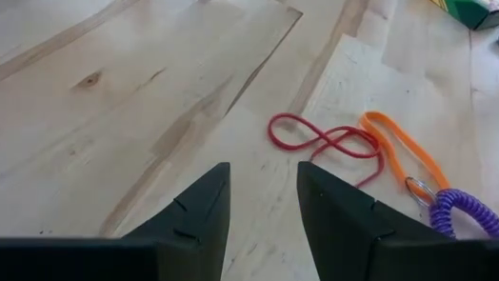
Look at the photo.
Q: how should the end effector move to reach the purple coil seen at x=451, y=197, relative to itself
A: Right: 12.1 centimeters / down: 5.4 centimeters / forward: 6.4 centimeters.
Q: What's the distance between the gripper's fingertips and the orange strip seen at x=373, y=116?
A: 15.7 centimeters.
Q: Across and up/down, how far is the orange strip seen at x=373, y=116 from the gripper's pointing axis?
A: Right: 9.3 centimeters / down: 2.3 centimeters.
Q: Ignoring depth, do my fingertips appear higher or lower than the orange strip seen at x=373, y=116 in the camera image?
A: Lower.
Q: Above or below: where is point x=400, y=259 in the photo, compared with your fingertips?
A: Below.
